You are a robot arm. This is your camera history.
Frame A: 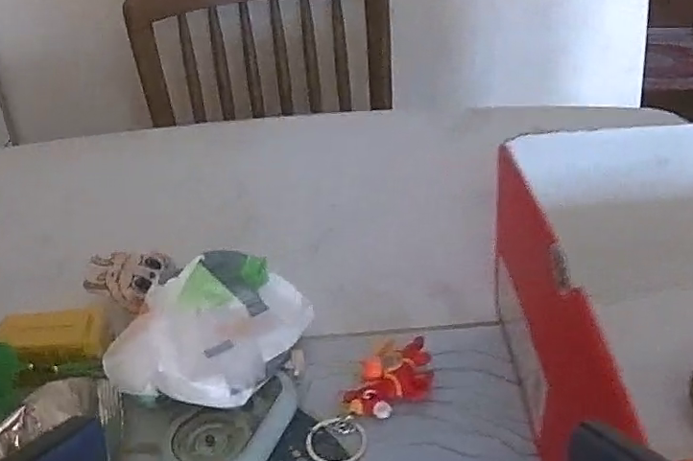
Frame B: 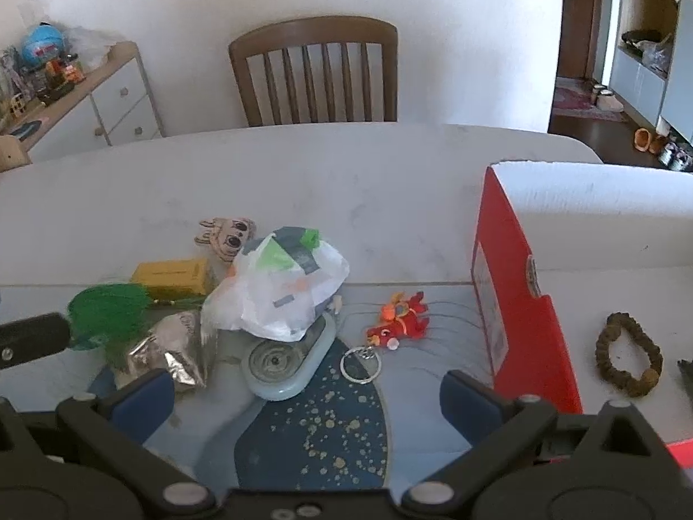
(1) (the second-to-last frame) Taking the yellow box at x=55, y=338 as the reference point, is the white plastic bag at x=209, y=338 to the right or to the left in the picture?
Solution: right
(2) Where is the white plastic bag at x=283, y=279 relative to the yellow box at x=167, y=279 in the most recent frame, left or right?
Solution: right
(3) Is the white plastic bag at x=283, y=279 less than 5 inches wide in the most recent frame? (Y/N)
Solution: Y
